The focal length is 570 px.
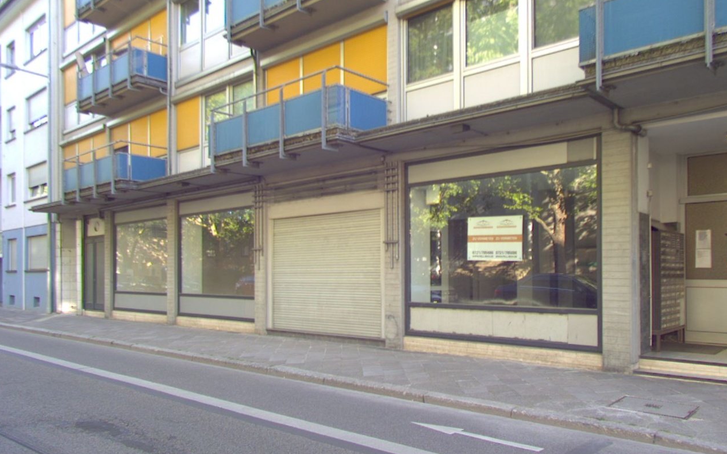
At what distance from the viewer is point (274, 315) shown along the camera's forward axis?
1290 cm

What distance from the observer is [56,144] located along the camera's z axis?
21.8 meters

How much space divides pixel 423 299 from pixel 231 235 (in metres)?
12.9

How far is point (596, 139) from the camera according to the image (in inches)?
322

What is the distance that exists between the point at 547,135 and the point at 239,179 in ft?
24.6

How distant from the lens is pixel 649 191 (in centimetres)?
821

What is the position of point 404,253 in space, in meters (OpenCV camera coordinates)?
(0.75, 0.48, 10.44)

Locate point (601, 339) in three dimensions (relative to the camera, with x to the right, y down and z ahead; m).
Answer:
(3.37, 1.54, 7.95)

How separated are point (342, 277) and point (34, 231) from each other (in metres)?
17.3

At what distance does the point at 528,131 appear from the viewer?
880 centimetres

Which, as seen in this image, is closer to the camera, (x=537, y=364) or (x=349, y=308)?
(x=537, y=364)

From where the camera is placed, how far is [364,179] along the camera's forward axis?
10989 mm

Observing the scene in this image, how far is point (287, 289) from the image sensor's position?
12673mm

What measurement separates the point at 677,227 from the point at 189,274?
1212cm

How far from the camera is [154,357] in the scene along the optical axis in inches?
450

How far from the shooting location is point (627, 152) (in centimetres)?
779

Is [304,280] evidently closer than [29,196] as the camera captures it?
Yes

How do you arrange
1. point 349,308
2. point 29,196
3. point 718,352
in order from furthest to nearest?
1. point 29,196
2. point 349,308
3. point 718,352

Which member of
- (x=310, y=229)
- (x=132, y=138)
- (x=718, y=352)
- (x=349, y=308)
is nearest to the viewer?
(x=718, y=352)

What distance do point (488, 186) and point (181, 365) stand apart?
6.34 metres

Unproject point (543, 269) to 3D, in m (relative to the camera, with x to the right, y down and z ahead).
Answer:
(4.63, 1.06, 14.60)

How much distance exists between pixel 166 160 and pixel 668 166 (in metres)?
12.5
